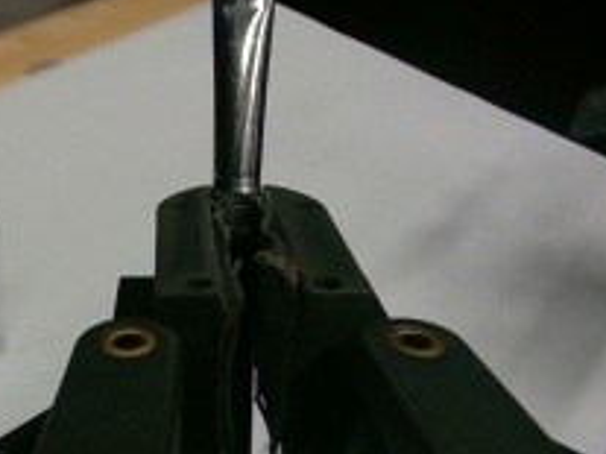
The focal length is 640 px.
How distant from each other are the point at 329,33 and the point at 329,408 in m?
0.602

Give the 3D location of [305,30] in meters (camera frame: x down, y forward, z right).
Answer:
(-0.193, 0.637, 0.000)

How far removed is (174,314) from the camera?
0.247ft

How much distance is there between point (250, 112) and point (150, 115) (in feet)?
1.331

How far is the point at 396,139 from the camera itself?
0.534 metres

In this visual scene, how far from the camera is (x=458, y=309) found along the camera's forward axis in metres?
0.414

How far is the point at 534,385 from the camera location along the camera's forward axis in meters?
0.386

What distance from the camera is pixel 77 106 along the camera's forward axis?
0.464m

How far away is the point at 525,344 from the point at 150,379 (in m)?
0.377

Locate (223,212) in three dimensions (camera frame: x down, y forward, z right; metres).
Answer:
(-0.002, 0.094, -0.012)

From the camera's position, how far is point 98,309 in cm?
33.8

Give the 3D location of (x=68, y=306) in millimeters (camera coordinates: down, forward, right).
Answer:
(44, 333, -129)

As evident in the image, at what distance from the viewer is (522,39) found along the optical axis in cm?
99.9

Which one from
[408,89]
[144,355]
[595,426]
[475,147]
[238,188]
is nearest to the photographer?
[144,355]

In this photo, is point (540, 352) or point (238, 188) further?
point (540, 352)

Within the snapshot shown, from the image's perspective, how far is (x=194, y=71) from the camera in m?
0.538

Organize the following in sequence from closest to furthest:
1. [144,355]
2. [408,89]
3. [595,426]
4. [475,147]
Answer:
1. [144,355]
2. [595,426]
3. [475,147]
4. [408,89]

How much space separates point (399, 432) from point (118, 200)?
0.365 m

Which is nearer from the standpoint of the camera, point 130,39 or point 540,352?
point 540,352

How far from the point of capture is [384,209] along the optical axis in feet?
1.530

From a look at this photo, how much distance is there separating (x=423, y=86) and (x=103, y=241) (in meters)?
0.354

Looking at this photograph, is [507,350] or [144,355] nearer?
[144,355]
